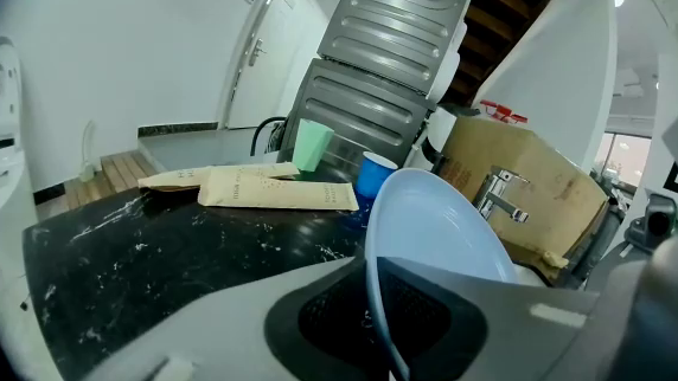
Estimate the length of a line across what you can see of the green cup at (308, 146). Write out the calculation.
Physical span: about 6.0 cm
Edge pixels: (295, 141), (324, 153)
Span in the image = sqrt((324 - 295)^2 + (153 - 141)^2) = 31 px
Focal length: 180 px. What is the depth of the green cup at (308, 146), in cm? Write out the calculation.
Depth = focal length * physical span / span in the image = 180 * 6.0 / 31 = 34.8 cm
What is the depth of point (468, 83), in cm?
184.9
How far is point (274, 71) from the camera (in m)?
2.13
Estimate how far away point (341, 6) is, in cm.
55.1
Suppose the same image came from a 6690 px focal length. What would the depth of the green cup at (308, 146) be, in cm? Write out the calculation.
Depth = focal length * physical span / span in the image = 6690 * 6.0 / 31 = 1294.8 cm
